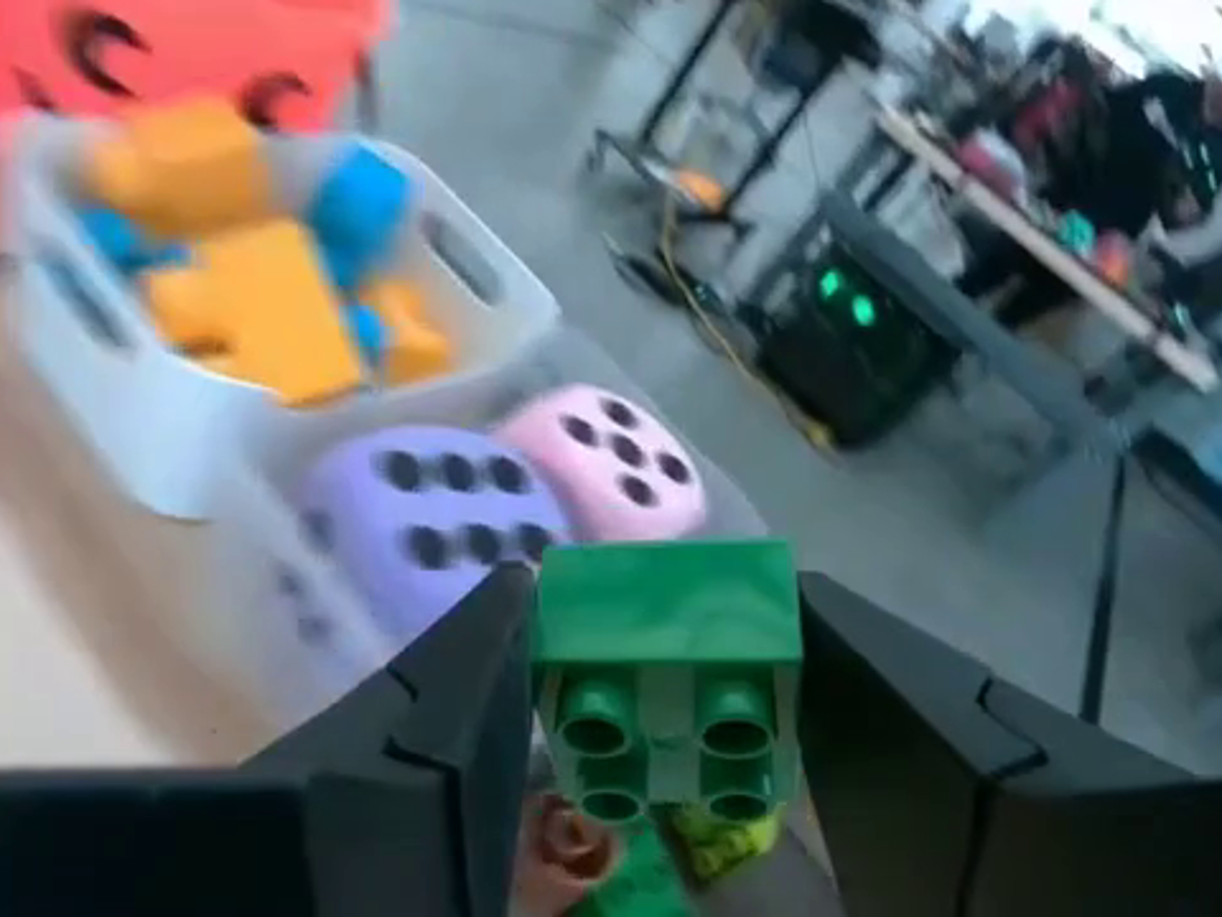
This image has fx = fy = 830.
Going by the image alone, is the green building block at column 665, row 622 on the right or the left of the blue block at column 360, row 202?
Answer: right
Is the yellow block at column 245, row 304 over 0.11 m wide?
Answer: No
Does the yellow block at column 245, row 304 have to move farther from or closer to the camera to get to the green building block at column 665, row 622?
Answer: closer
Across the image, toward the green building block at column 665, row 622, which way does the yellow block at column 245, row 304 need to go? Left or right?
Answer: right
From the blue block at column 360, row 202, is the green building block at column 665, row 622 down or up in the frame?
Answer: down
The blue block at column 360, row 202 is fixed in place. Closer to the camera or farther from it: which way does the green building block at column 665, row 622 have to go to reach it?
Answer: farther
To get the yellow block at column 245, row 304 to the green building block at column 665, row 622, which way does it have to go in the frame: down or up?
Answer: down
